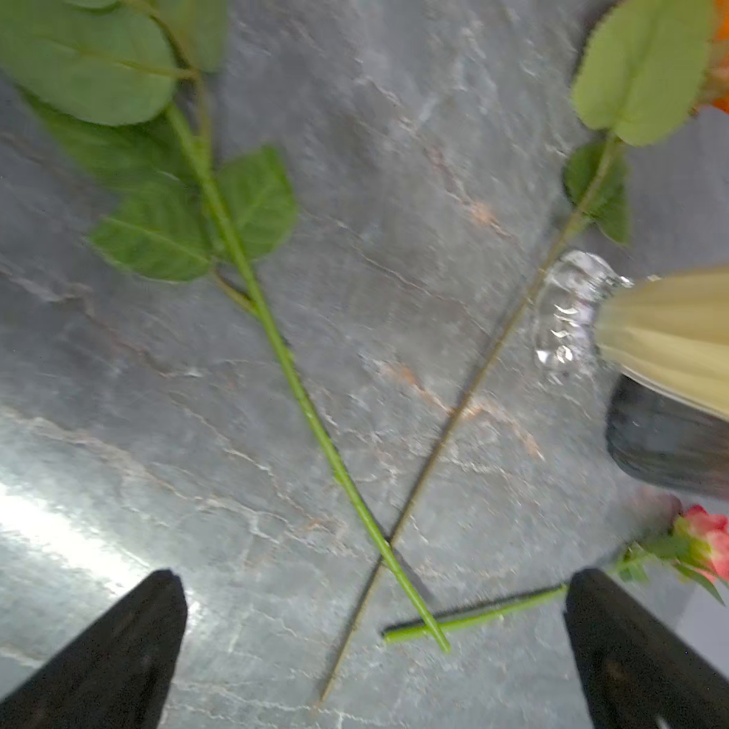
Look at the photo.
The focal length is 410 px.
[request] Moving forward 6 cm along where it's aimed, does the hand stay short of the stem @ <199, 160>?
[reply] Yes
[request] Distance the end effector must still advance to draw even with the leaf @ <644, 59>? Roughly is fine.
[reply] 23 cm
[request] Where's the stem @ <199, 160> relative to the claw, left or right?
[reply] Left
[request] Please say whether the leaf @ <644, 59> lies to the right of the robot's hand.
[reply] Yes
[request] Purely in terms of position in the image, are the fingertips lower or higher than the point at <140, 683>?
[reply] Higher
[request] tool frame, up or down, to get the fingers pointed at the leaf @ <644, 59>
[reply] Up
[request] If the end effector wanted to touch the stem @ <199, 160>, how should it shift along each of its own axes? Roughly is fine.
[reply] Left: 6 cm, up: 8 cm, forward: 10 cm
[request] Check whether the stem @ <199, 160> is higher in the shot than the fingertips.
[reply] Yes
